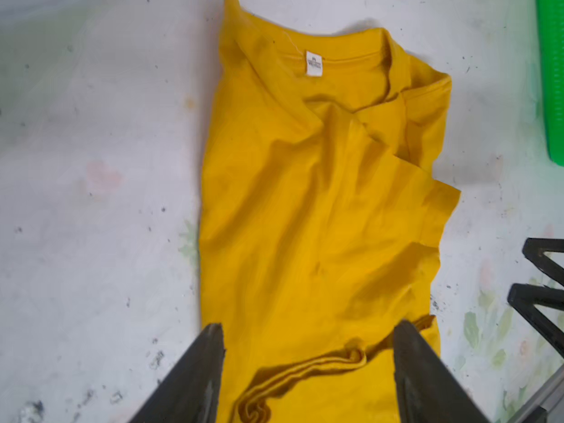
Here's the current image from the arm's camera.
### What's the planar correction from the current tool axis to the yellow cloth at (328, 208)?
Go 1.6 cm to the right and 4.0 cm down.

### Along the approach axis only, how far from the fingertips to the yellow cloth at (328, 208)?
12.9 cm from the fingertips.

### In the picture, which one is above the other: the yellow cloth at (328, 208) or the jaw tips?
The yellow cloth at (328, 208) appears above the jaw tips in the picture.

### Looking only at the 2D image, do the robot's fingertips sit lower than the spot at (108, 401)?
No.

